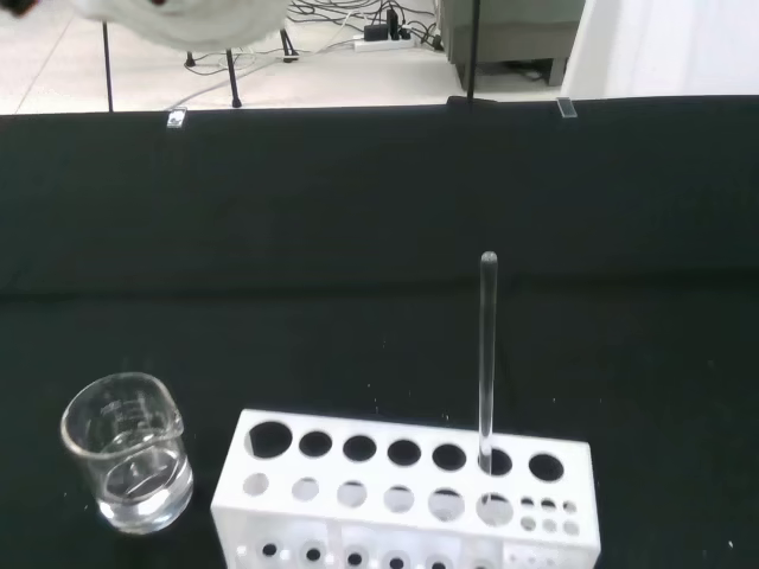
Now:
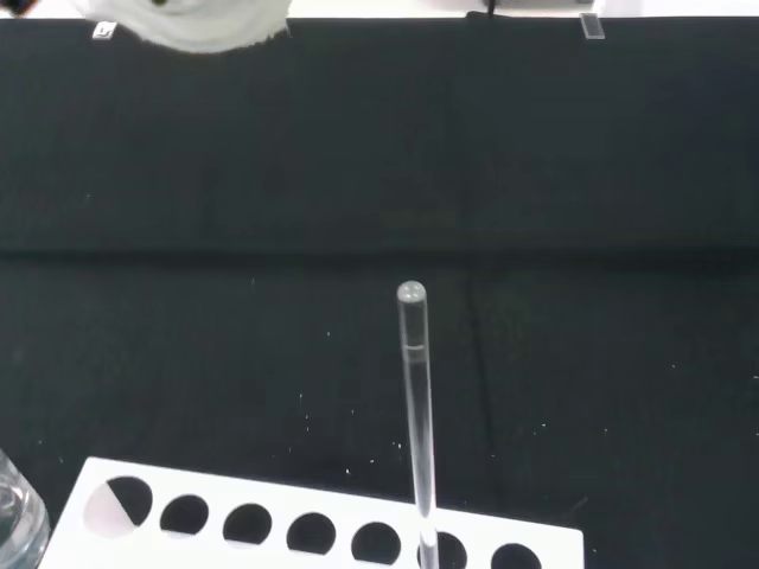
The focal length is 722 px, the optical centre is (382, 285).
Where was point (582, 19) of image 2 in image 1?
[558, 102]
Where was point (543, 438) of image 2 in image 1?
[553, 408]
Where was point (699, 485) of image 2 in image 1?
[670, 436]
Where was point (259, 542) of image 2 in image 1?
[368, 459]
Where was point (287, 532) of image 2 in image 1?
[387, 452]
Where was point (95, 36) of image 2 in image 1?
[168, 125]
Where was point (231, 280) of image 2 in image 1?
[303, 305]
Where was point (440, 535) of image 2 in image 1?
[493, 450]
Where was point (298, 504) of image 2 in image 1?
[392, 434]
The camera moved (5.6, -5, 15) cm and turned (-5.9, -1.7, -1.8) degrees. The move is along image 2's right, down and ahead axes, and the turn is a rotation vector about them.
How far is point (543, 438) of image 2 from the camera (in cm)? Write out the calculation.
In image 1: (553, 408)
Lens distortion: small
With the camera's turn undone = (553, 408) rotated by (5.9, 1.7, 1.8) degrees = (571, 339)
Disparity in y = 339 - 438 = -99 px
Pixels from centre = 339 - 285 = 54 px
Depth = (focal length × move down - pixels from centre × move ahead) / disparity = (722 × (-5) - 54 × 15) / (-99) = (-3610 - 810) / (-99) = -4420 / (-99) = 44.6 cm
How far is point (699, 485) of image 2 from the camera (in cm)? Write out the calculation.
In image 1: (670, 436)
Lens distortion: small
With the camera's turn undone = (670, 436) rotated by (5.9, 1.7, 1.8) degrees = (686, 370)
Disparity in y = 370 - 485 = -115 px
Pixels from centre = 370 - 285 = 85 px
Depth = (focal length × move down - pixels from centre × move ahead) / disparity = (722 × (-5) - 85 × 15) / (-115) = (-3610 - 1275) / (-115) = -4885 / (-115) = 42.5 cm
